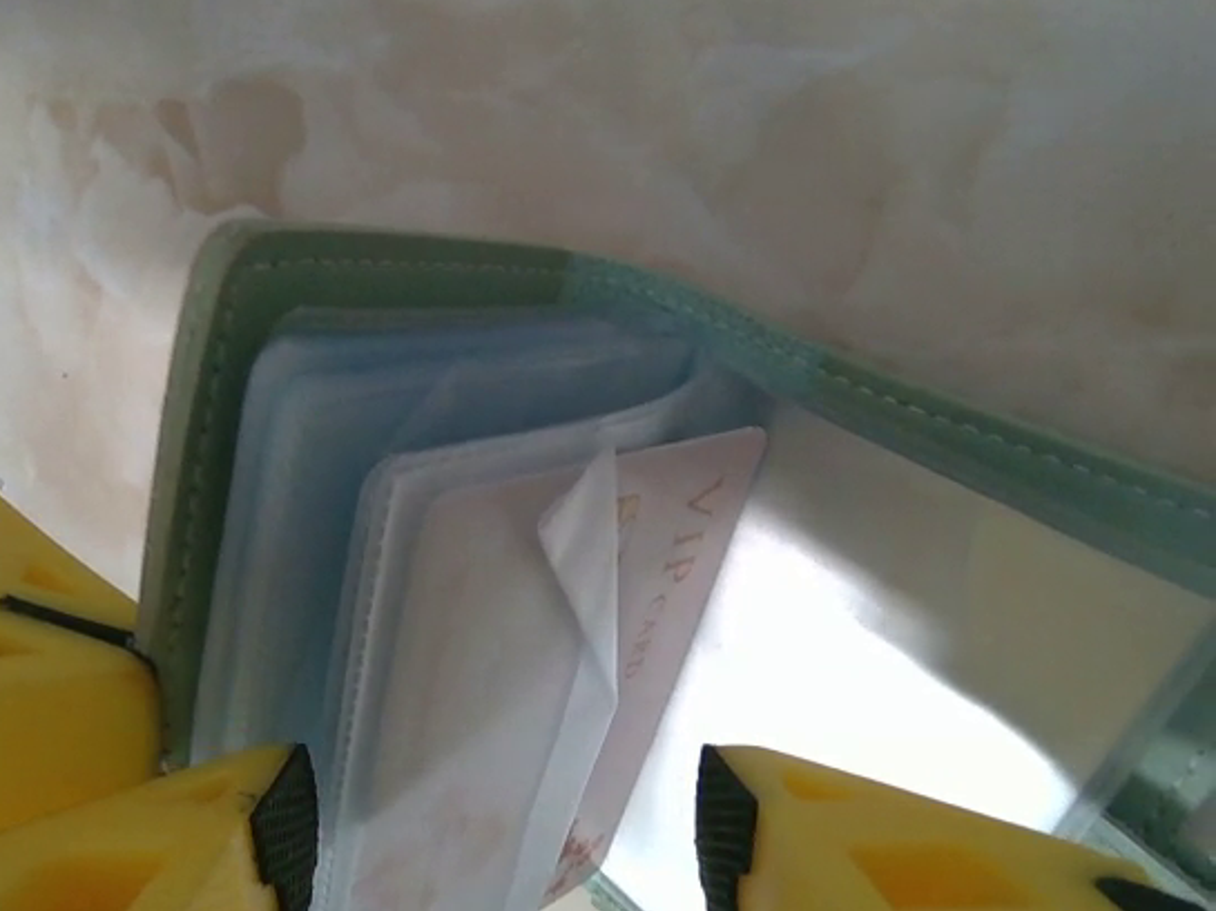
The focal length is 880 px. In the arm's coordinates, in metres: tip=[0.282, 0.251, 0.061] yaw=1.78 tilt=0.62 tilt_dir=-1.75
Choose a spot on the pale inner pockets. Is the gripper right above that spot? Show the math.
Pale inner pockets: at (304, 472)
Where the gripper would land: (601, 702)
Gap right in the picture: about -0.011 m
Gap up in the picture: about 0.037 m
Picture right, in the arm's axes = (cos(yaw), sin(yaw)) = (cos(1.78), sin(1.78)) = (-0.208, 0.978)
Picture up, in the arm's axes = (-sin(yaw), cos(yaw)) = (-0.978, -0.208)
Move = gap right * picture right + gap up * picture up = -0.011 * (-0.208, 0.978) + 0.037 * (-0.978, -0.208) = (-0.034, -0.018) m
New position = tip + move = (0.282, 0.251) + (-0.034, -0.018) = (0.248, 0.233) m
Distance to move = sqrt((-0.034)^2 + (-0.018)^2) = 0.038 m
Lined up (within 0.02 m)? 0.038 >= 0.02, so no
